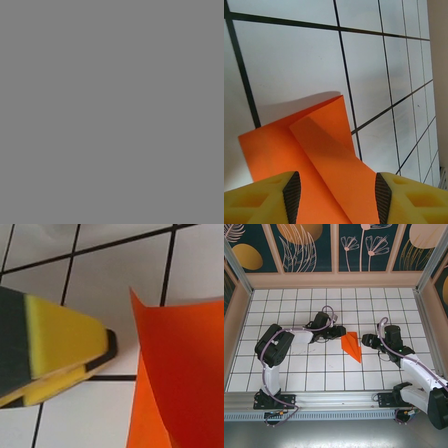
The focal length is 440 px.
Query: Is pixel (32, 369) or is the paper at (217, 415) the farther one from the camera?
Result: the paper at (217, 415)
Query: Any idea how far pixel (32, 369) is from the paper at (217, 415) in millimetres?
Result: 95 mm
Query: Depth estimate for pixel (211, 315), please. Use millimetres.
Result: 237 mm
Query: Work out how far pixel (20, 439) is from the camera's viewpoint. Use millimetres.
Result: 331 mm
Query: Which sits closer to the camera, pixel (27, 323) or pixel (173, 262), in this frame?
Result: pixel (27, 323)
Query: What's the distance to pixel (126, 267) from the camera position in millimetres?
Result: 308 mm
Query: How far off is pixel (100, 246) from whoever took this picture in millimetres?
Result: 336 mm
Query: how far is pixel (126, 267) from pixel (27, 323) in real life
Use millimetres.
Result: 134 mm
